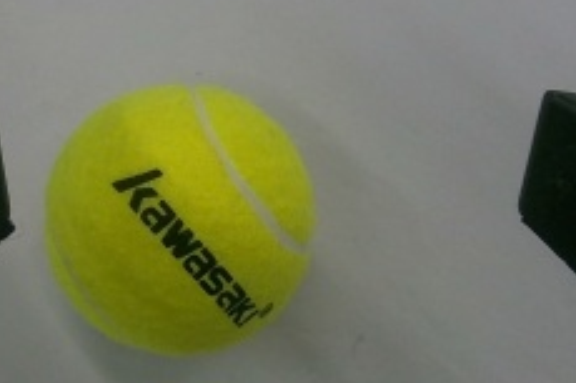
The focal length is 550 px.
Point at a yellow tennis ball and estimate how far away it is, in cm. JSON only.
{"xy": [179, 231], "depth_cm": 10.6}
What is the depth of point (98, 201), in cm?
11.0
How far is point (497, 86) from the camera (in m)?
0.185
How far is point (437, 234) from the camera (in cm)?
16.4
